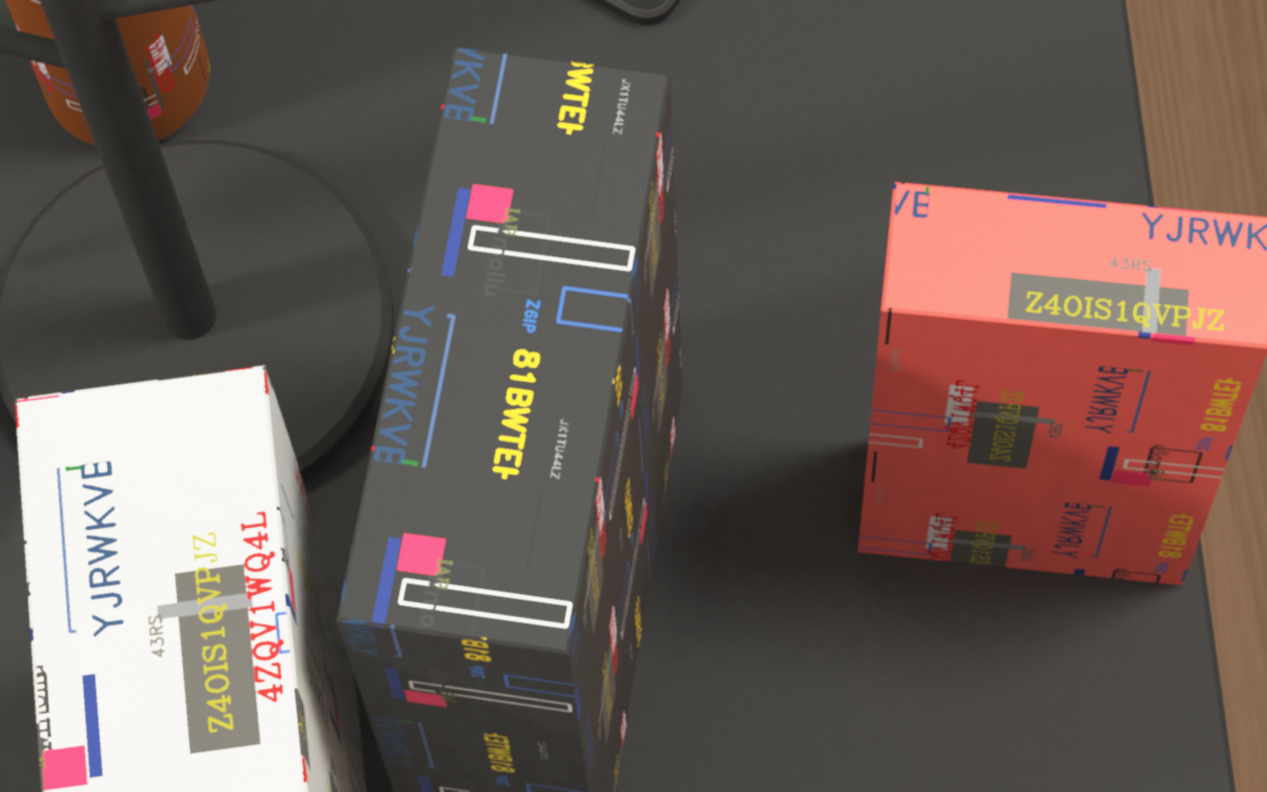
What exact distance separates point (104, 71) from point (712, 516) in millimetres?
247

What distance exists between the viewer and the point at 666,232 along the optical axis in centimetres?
90.1

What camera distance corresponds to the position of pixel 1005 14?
1.08 meters

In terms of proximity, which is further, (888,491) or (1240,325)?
(888,491)

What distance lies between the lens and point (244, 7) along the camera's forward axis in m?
1.09

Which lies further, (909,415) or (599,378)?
(909,415)

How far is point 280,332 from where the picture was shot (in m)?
1.03

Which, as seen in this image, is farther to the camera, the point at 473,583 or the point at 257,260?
the point at 257,260

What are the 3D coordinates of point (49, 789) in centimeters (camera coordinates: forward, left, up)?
(79.1, 13.6, -9.2)

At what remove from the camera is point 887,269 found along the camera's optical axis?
85.5 cm

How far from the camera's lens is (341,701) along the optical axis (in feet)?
3.07

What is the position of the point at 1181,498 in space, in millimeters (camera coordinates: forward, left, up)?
(943, -153, -29)

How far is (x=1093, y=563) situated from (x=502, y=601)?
10.35 inches

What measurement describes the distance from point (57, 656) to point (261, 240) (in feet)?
0.87

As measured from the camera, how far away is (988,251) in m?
0.86

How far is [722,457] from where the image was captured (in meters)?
1.03

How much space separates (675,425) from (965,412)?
0.14 meters

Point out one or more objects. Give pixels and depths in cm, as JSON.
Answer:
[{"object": "box", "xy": [1059, 380], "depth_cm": 87.8}]
